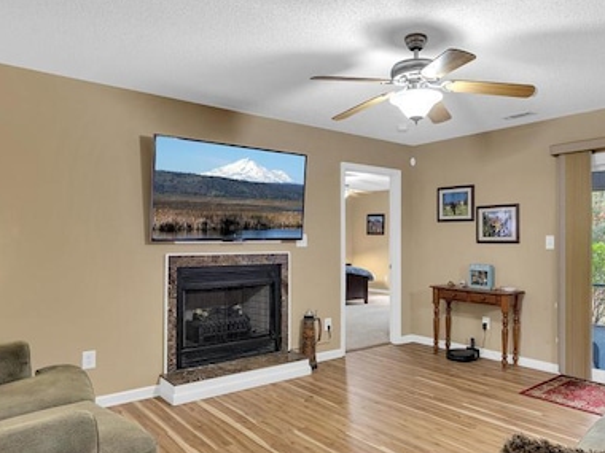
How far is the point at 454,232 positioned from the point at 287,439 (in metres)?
3.19

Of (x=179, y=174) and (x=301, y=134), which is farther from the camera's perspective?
(x=301, y=134)

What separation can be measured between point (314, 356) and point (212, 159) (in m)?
2.11

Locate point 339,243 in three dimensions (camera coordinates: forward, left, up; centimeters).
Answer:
(510, -42, -19)

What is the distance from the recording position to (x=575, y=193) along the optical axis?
4.13 metres

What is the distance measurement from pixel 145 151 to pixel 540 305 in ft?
12.6

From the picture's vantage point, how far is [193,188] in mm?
4058

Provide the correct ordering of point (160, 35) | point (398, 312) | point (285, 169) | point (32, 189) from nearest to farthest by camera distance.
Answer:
point (160, 35) → point (32, 189) → point (285, 169) → point (398, 312)

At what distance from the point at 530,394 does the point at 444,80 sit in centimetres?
258

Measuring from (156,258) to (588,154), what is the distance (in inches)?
151

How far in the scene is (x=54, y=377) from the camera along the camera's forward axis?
108 inches

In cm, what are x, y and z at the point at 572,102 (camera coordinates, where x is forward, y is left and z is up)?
(385, -229, 105)

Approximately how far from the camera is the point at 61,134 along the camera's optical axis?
3.67m

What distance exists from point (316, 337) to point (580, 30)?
3.43 metres

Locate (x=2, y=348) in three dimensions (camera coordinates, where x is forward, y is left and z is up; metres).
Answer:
(2.93, 1.70, -0.71)

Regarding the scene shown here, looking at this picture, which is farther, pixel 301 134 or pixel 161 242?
pixel 301 134

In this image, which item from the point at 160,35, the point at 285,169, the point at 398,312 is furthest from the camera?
the point at 398,312

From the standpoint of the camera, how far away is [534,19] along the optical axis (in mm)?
2431

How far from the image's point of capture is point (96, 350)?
375 cm

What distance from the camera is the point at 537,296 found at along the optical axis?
4443 millimetres

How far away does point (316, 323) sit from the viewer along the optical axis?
479 cm

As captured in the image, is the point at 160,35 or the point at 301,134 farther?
the point at 301,134

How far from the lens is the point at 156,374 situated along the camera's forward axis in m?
4.01
